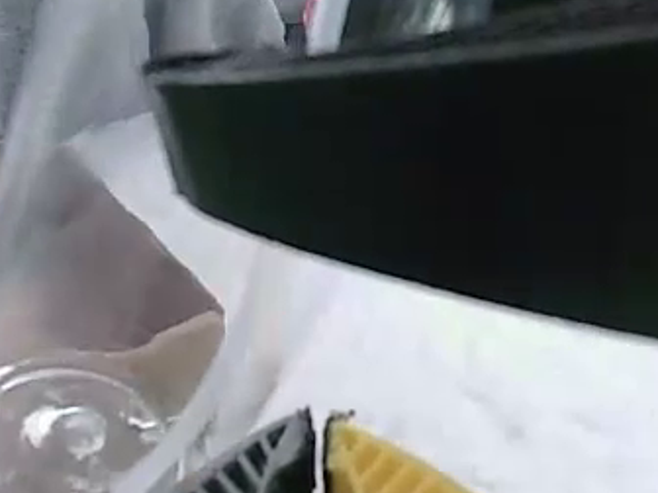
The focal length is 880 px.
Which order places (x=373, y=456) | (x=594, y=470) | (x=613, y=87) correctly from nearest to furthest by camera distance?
(x=613, y=87), (x=373, y=456), (x=594, y=470)

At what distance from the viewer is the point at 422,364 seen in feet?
1.059

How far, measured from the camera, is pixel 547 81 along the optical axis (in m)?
0.064

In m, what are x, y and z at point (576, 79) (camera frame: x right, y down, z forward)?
(0.018, -0.012, 0.063)

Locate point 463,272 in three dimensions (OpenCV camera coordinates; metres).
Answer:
(0.011, 0.002, 0.074)

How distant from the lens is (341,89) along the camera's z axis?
0.239 ft

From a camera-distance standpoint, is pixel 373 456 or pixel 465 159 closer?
pixel 465 159

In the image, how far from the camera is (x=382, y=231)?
0.250 ft

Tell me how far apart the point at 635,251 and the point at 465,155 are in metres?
0.015

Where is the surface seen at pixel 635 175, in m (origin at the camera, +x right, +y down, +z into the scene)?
(0.022, -0.005, 0.064)

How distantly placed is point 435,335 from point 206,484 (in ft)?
0.768

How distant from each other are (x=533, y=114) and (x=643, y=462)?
0.795 feet

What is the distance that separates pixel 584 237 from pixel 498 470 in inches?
8.88

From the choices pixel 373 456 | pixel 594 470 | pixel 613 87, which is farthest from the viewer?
pixel 594 470

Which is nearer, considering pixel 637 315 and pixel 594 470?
pixel 637 315

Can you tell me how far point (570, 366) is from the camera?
0.317m

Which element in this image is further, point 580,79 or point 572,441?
point 572,441

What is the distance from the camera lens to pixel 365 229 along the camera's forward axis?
7.7cm

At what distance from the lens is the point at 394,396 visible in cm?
31.0

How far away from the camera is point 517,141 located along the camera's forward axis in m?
0.067

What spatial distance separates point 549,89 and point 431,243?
17mm

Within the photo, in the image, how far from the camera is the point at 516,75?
0.212ft
